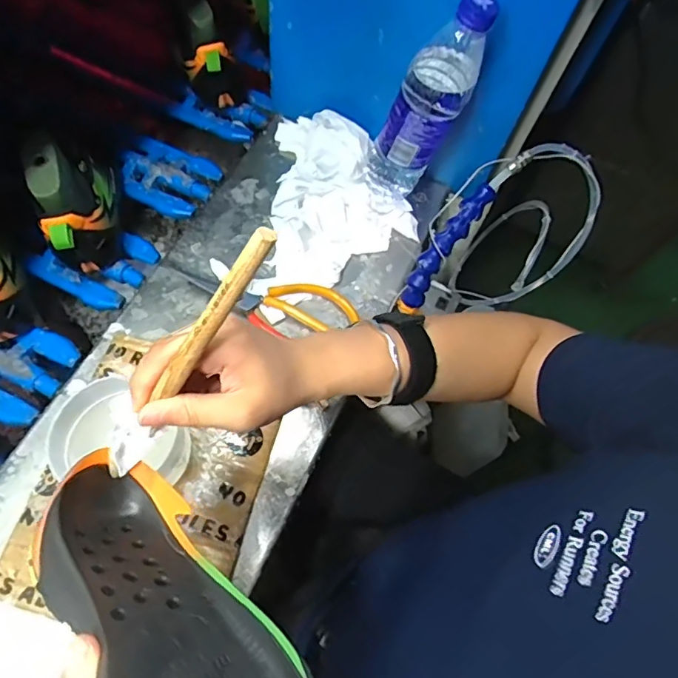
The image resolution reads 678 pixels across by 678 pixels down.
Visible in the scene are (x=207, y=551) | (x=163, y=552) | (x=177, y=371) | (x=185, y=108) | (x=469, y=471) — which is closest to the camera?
(x=177, y=371)

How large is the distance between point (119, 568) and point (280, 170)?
46.9cm

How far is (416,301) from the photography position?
0.537 m

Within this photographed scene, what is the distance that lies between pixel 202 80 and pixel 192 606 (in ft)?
1.952

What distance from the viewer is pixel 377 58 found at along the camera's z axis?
0.533 m

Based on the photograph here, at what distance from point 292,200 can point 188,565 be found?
0.398 metres

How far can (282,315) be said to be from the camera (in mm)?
526

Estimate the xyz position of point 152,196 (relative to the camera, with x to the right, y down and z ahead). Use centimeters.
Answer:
(-22.7, -17.4, 63.0)

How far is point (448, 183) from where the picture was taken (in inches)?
24.92

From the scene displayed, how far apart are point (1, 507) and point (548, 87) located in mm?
631

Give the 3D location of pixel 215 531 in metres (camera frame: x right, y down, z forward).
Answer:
(-0.103, 0.160, 0.430)

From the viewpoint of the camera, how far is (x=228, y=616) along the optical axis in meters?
0.263

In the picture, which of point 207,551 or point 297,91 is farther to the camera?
point 297,91

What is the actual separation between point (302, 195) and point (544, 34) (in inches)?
10.62

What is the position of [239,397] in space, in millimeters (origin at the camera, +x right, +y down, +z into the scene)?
(-55, 32, 285)

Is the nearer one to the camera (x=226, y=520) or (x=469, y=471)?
(x=226, y=520)

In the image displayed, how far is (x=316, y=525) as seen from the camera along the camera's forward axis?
0.571 m

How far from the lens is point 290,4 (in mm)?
524

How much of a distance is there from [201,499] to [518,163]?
16.55 inches

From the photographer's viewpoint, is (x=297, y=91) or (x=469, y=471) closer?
(x=297, y=91)

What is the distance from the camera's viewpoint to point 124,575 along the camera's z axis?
0.272m

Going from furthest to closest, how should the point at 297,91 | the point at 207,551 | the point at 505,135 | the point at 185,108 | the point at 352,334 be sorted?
the point at 185,108 → the point at 297,91 → the point at 505,135 → the point at 207,551 → the point at 352,334

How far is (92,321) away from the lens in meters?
0.653
